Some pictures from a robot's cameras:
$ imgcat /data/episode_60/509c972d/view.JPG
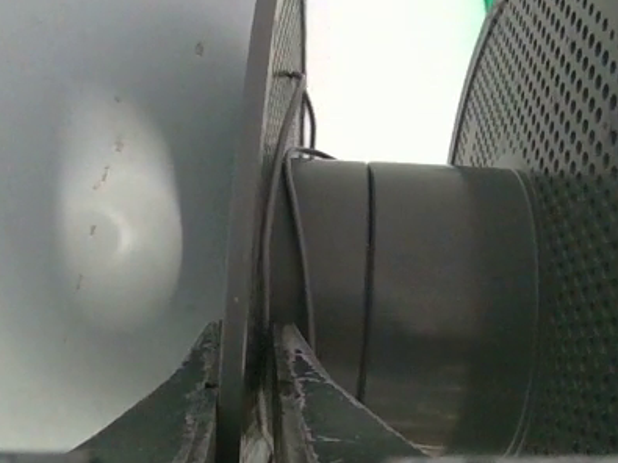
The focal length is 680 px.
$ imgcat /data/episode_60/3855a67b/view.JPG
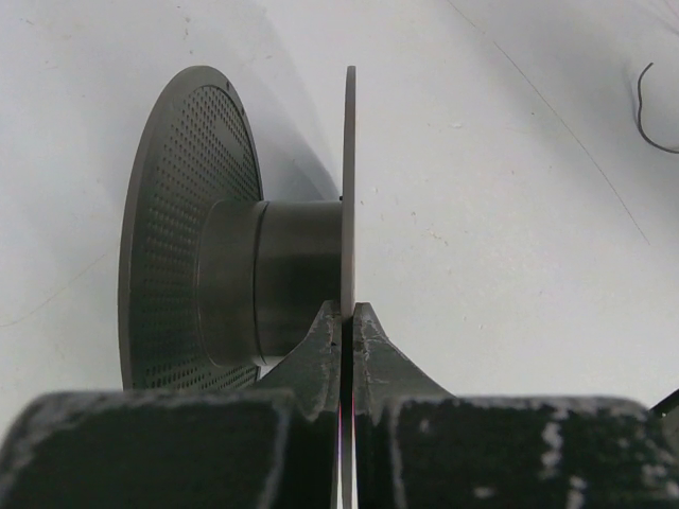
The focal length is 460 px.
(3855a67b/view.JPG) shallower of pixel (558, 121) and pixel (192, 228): Pixel (192, 228).
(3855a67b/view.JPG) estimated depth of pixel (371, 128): 34 cm.
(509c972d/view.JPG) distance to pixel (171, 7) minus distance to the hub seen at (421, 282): 4 cm.
